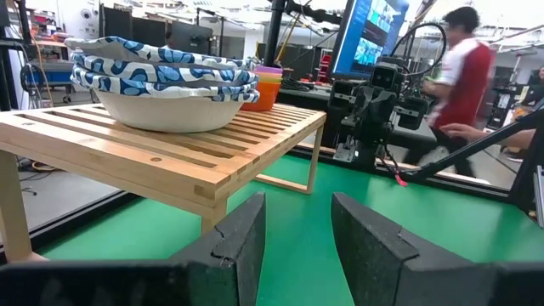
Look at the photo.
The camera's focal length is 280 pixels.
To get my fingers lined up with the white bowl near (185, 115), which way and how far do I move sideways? Around 9 cm left.
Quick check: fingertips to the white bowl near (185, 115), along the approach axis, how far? Approx. 13 cm.
